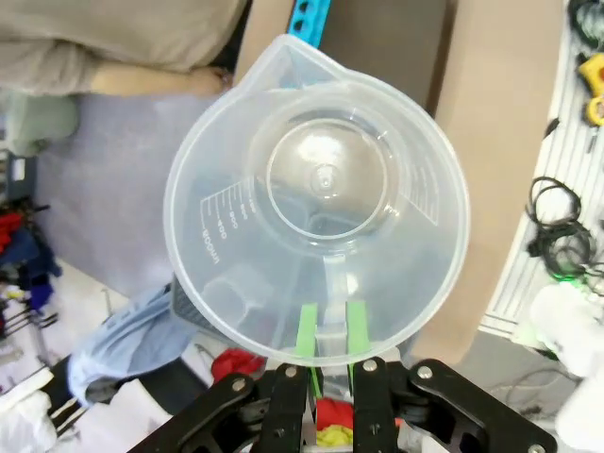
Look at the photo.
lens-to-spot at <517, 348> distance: 1.51 m.
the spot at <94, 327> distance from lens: 2.28 m.
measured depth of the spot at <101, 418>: 2.71 m.
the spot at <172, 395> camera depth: 1.57 m.
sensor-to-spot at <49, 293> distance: 2.33 m.
